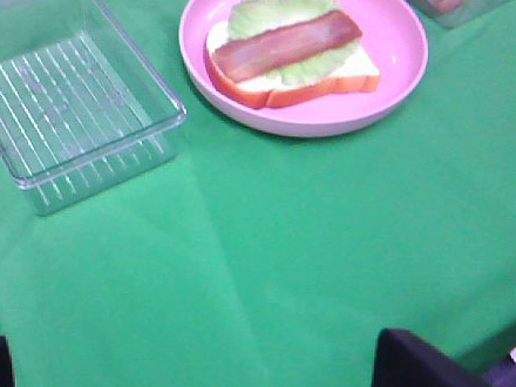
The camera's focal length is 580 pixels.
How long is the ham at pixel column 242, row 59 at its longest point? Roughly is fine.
13 centimeters

